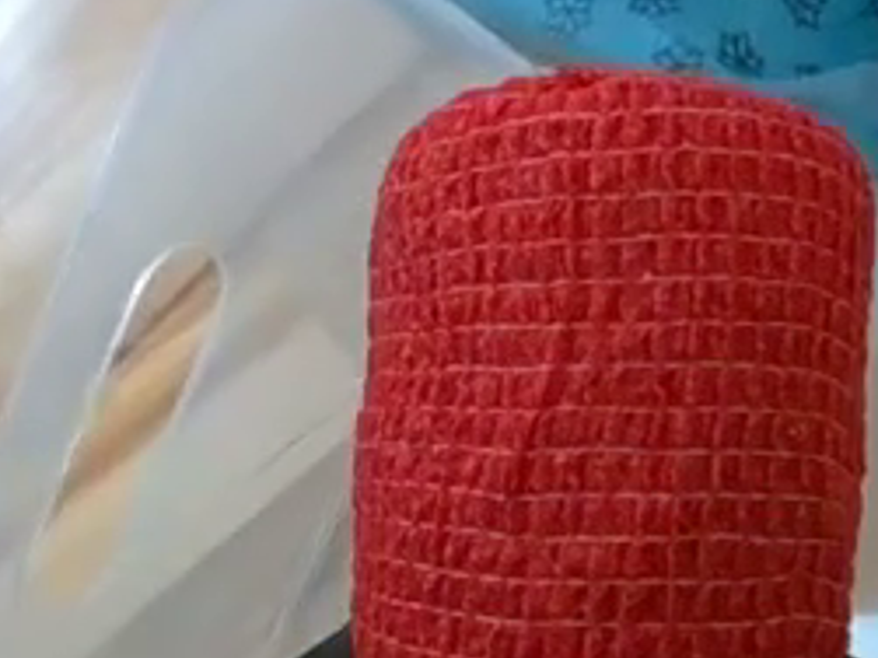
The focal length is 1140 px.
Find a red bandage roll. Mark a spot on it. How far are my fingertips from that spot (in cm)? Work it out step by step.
Where the fingertips would meet: pixel (570, 657), depth ≈ 11.0 cm
Red bandage roll: pixel (620, 257), depth ≈ 7.8 cm
Forward = object depth - fingertip depth = 7.8 - 11.0 = -3.2 cm
Right of the fingertips ≈ 0.1 cm
Down from the fingertips ≈ -3.3 cm
Total distance = sqrt(forward^2 + right^2 + down^2) = sqrt((-3.2)^2 + 0.1^2 + (-3.3)^2) = 4.6 cm
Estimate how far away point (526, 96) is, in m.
0.081
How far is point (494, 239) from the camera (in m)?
0.081
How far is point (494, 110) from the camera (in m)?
0.082
